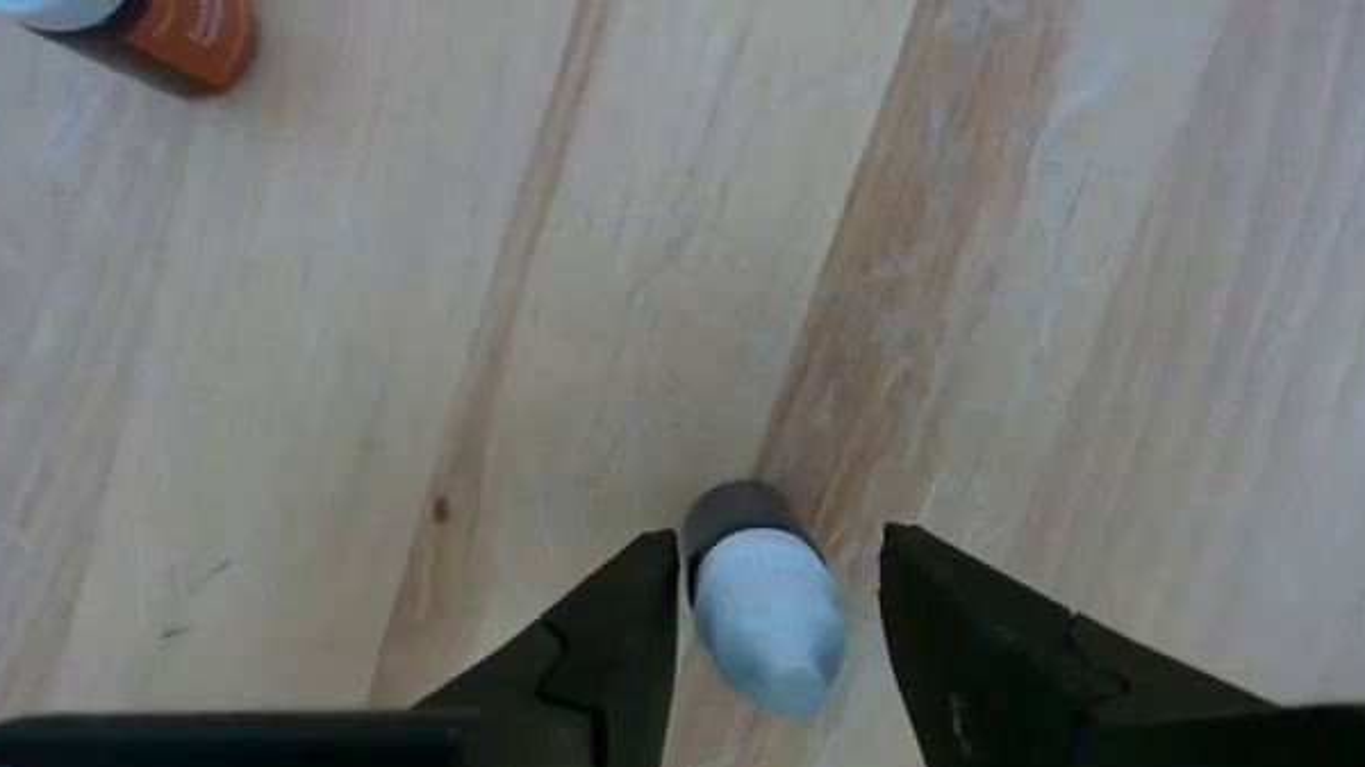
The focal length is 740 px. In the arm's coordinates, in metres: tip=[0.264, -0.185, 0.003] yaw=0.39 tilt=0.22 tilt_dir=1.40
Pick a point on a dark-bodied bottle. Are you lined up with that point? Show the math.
Dark-bodied bottle: at (756, 615)
Spot straight below the gripper: (772, 544)
Offset right in the picture ≈ -0.007 m
Offset up in the picture ≈ 0.000 m
Picture right, in the arm's axes = (cos(yaw), sin(yaw)) = (cos(0.39), sin(0.39)) = (0.925, 0.380)
Picture up, in the arm's axes = (-sin(yaw), cos(yaw)) = (-0.380, 0.925)
Move = offset right × picture right + offset up × picture up = -0.007 × (0.925, 0.380) + 0.000 × (-0.380, 0.925) = (-0.006, -0.003) m
Target = tip + move = (0.264, -0.185) + (-0.006, -0.003) = (0.258, -0.188) m
Length of the move = √((-0.006)² + (-0.003)²) = 0.007 m
Lined up (within 0.02 m)? 0.007 < 0.02, so yes
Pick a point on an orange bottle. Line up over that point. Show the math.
Orange bottle: at (178, 35)
Spot straight below the gripper: (772, 544)
Offset right in the picture ≈ -0.076 m
Offset up in the picture ≈ 0.069 m
Picture right, in the arm's axes = (cos(yaw), sin(yaw)) = (cos(0.39), sin(0.39)) = (0.925, 0.380)
Picture up, in the arm's axes = (-sin(yaw), cos(yaw)) = (-0.380, 0.925)
Move = offset right × picture right + offset up × picture up = -0.076 × (0.925, 0.380) + 0.069 × (-0.380, 0.925) = (-0.097, 0.035) m
Target = tip + move = (0.264, -0.185) + (-0.097, 0.035) = (0.167, -0.150) m
Length of the move = √((-0.097)² + 0.035²) = 0.103 m
Lined up already (within 0.02 m)? 0.103 ≥ 0.02, so no
